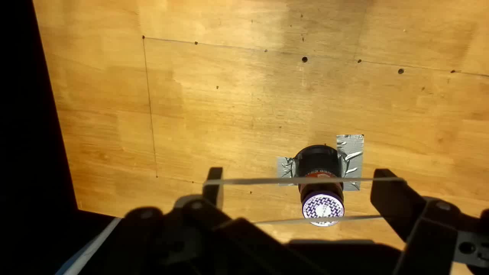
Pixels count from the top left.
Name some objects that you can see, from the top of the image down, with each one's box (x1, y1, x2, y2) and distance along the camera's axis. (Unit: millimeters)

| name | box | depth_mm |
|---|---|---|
| silver duct tape | [337, 134, 364, 191] | 541 |
| silver duct tape | [277, 157, 296, 186] | 584 |

